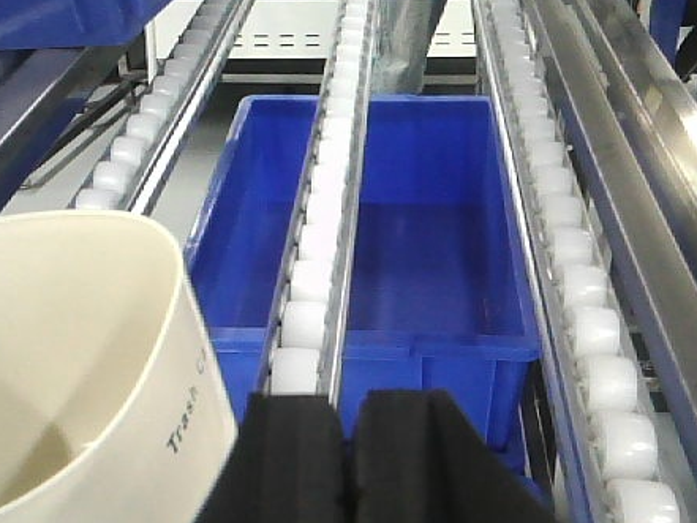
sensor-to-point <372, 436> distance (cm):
9.7
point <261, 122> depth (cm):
103.1
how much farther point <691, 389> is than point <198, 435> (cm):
14.5
